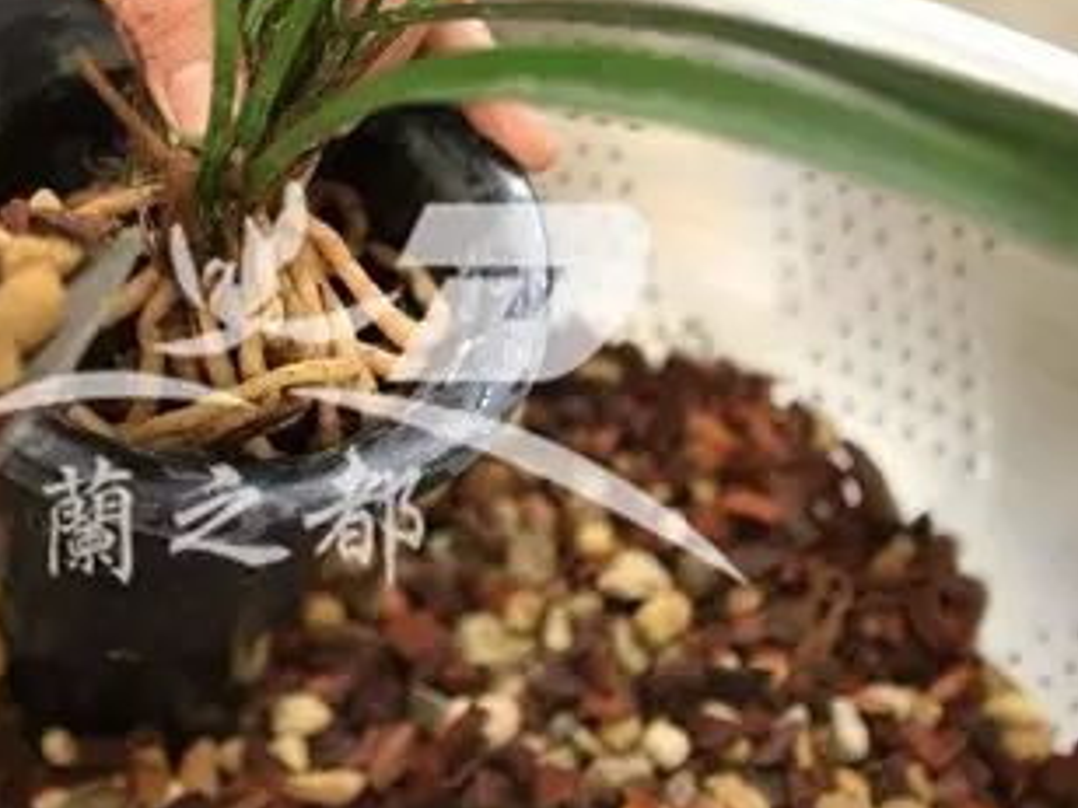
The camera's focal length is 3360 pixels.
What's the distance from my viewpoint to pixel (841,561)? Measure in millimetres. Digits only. 817
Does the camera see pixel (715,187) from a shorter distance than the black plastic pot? no
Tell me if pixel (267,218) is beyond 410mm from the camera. yes
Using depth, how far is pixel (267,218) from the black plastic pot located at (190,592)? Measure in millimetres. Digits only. 88
